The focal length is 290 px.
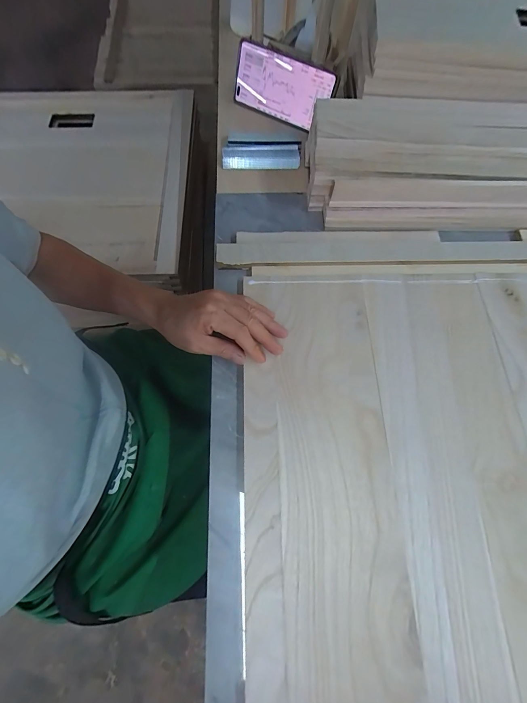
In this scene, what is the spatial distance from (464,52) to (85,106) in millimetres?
662

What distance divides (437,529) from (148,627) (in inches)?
35.25

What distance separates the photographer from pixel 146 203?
20.60 inches

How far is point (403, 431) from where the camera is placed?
12.50 inches

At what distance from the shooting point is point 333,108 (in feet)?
1.251

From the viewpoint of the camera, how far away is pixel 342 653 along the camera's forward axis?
0.826ft

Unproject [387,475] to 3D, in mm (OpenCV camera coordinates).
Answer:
(127, 126, 299)

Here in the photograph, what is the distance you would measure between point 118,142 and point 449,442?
76.4 cm

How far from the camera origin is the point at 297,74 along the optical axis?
416 millimetres

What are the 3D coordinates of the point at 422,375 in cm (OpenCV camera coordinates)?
(18.2, 2.8, 33.4)

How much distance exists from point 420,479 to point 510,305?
0.829 feet

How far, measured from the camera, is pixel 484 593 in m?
0.266

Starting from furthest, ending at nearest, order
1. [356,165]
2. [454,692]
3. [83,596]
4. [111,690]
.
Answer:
[111,690] > [356,165] > [83,596] > [454,692]

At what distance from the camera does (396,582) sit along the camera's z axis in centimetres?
26.7

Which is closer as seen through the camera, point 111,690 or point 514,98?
point 514,98

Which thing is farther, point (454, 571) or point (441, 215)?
point (441, 215)

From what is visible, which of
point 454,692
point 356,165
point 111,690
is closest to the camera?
point 454,692

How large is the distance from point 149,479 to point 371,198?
44.8 centimetres

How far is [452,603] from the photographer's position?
0.868ft

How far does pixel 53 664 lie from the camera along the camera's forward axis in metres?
0.748

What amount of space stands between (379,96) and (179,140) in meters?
0.365

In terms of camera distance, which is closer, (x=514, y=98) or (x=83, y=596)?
(x=83, y=596)

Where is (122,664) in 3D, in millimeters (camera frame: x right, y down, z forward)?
(-364, 806, 752)
